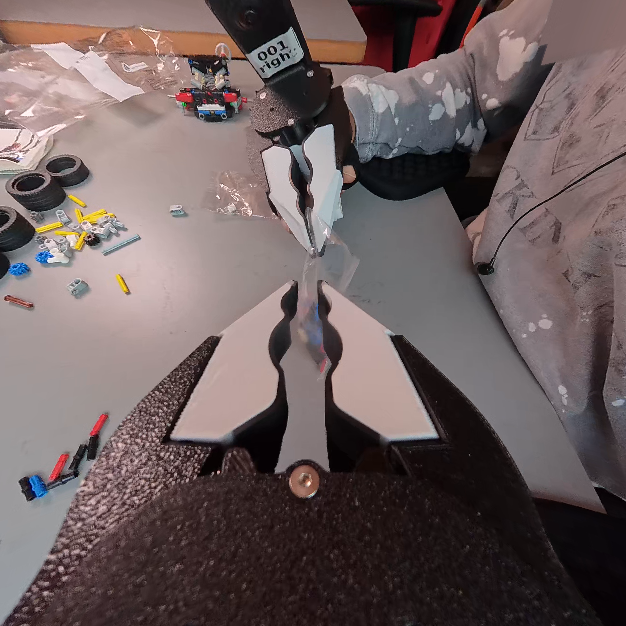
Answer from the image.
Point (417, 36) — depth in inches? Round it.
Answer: 30
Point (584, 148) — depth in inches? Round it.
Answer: 8
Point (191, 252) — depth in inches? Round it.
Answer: 11
